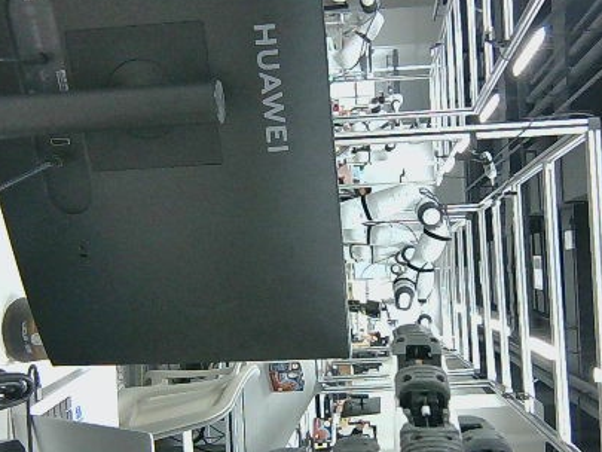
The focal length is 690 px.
nearer the camera? the point at column 329, row 113 or the point at column 193, row 350 -> the point at column 329, row 113
At what distance from the camera does the point at column 284, row 147 appear (millimetres)? No need to be exact. -> 630 mm
I'm wondering how far the point at column 2, row 122 is from the point at column 263, row 66. (in millimetres) No need to be exact. -> 214 mm
What is the distance between the point at column 329, row 113 and the point at column 311, row 33, measured point to point (millimetres)? No need to be exact. -> 68 mm
Please report the distance between the lens and the point at column 86, row 31. (in millimetres) No need to be exact. -> 620 mm
camera to the point at column 311, row 33 distance pls
(in millimetres) No need to be exact. -> 595 mm
the depth at the point at column 263, row 66 (millimetres)? No need to be exact. -> 608 mm
